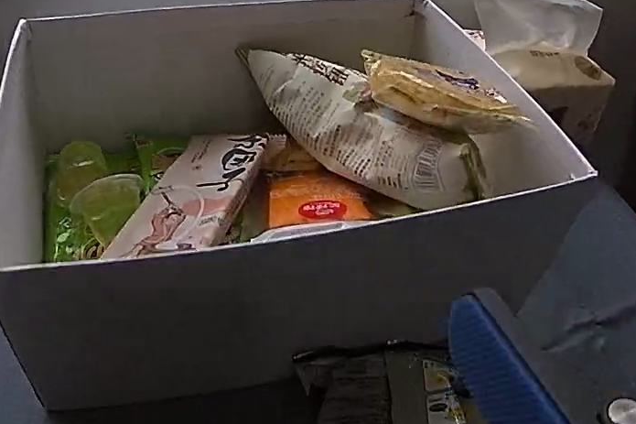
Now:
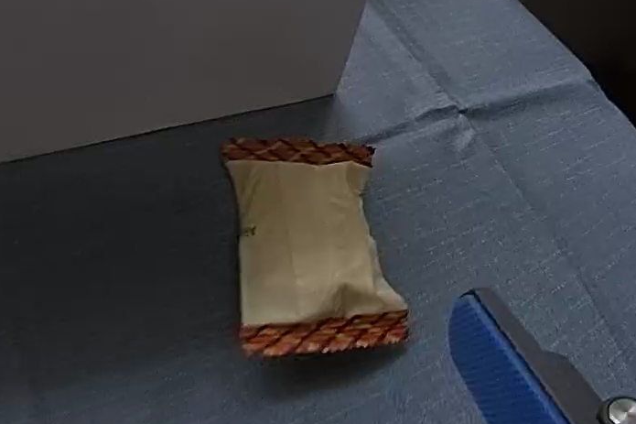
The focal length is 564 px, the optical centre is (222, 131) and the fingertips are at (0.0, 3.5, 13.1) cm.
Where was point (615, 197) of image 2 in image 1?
out of view
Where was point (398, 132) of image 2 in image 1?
[555, 344]
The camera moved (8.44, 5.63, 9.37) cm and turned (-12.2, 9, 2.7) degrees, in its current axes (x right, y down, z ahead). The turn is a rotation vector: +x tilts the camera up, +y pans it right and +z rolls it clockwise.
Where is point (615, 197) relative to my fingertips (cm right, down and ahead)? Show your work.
In image 1: out of view, so can't triangulate
Depth ≈ 23.1 cm
Right of the camera ≈ 19.7 cm
Down from the camera ≈ 3.3 cm
From the fingertips = (right, down, depth) - fingertips = (19.7, 3.3, 23.1) - (0.0, 3.5, 13.1) = (19.7, -0.2, 10.0) cm
Between the fingers? no
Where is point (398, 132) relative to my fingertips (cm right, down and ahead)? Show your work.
In image 1: (555, 344)
Lens distortion: too large to triangulate
Depth ≈ 24.4 cm
Right of the camera ≈ 7.9 cm
Down from the camera ≈ 0.0 cm
From the fingertips = (right, down, depth) - fingertips = (7.9, 0.0, 24.4) - (0.0, 3.5, 13.1) = (7.9, -3.5, 11.3) cm
Between the fingers? no
